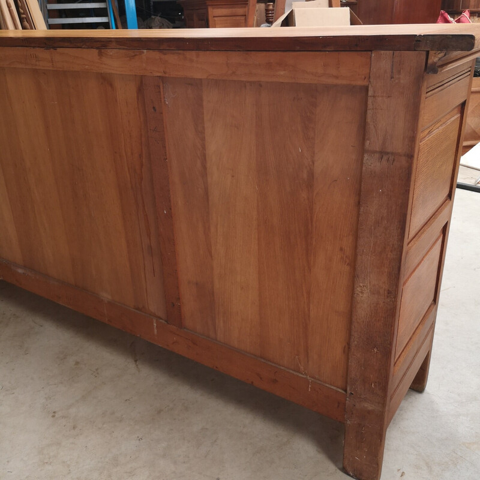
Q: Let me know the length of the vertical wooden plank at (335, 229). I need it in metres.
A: ~0.67 metres
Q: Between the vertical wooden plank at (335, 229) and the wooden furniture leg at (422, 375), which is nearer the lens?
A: The vertical wooden plank
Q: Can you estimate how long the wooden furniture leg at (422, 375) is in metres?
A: ~0.13 metres
